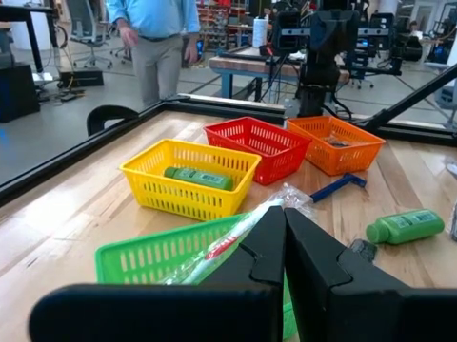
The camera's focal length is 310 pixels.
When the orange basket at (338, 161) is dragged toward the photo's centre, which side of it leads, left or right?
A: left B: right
A: left
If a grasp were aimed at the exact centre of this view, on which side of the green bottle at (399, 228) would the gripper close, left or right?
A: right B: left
B: left
